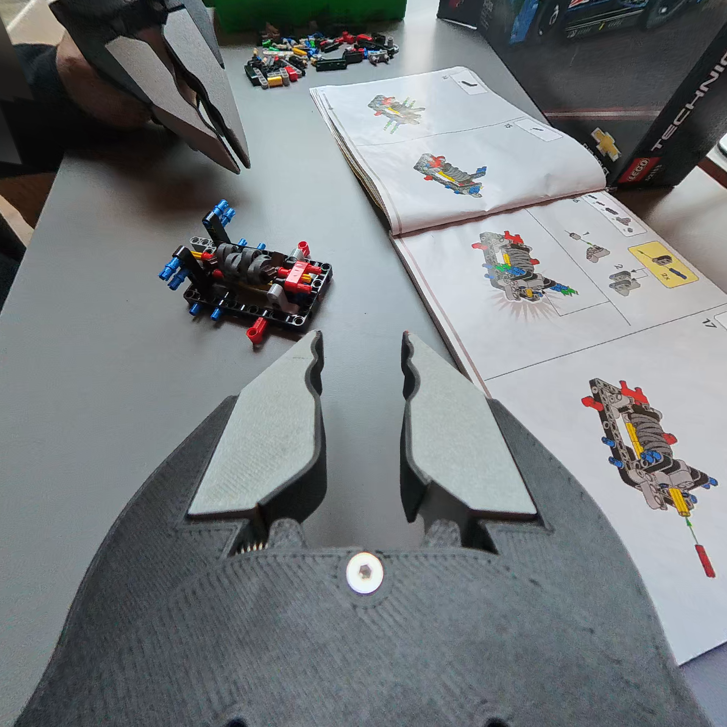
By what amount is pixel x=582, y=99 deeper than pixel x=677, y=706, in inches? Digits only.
9.4

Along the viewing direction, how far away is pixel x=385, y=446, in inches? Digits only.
6.5

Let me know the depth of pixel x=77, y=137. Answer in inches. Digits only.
11.9

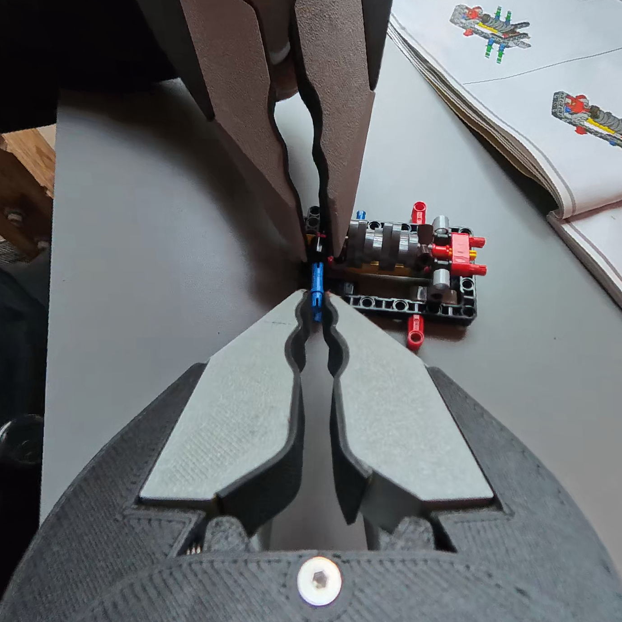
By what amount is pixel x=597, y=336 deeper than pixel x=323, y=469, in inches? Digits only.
1.0

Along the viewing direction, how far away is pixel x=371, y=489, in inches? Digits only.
2.6

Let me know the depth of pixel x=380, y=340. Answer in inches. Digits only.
4.1

